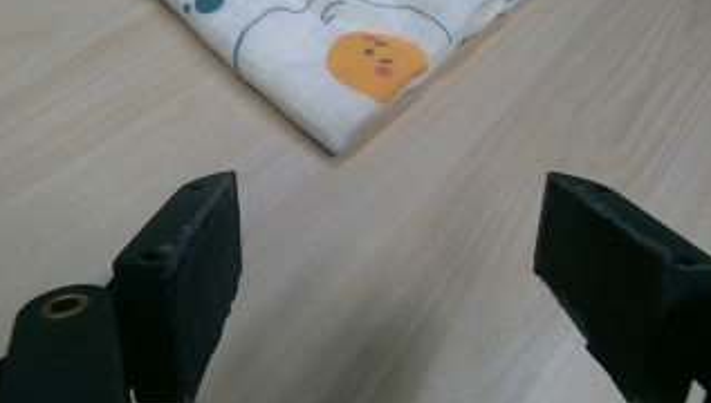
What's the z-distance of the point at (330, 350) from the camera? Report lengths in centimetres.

12.4 centimetres

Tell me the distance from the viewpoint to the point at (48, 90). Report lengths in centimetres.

14.6 centimetres

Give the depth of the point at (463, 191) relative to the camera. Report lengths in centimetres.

15.6 centimetres

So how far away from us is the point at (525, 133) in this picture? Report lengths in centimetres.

17.4 centimetres

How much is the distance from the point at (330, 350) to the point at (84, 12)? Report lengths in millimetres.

143 millimetres

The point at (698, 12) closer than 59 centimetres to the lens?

yes

